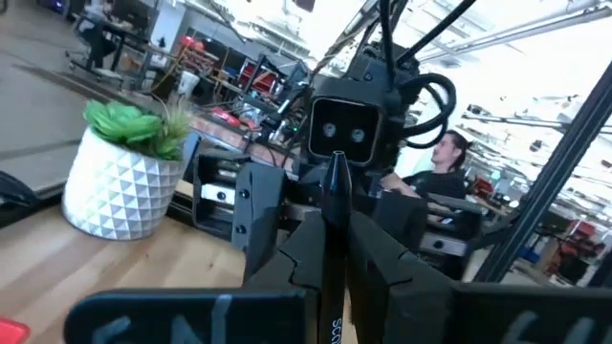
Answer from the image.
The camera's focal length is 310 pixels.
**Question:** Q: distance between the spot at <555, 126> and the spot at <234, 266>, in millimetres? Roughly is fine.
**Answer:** 5225 mm

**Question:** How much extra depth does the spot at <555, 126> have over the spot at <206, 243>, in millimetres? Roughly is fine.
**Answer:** 3734 mm

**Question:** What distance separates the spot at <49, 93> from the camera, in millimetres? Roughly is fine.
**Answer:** 3460 mm

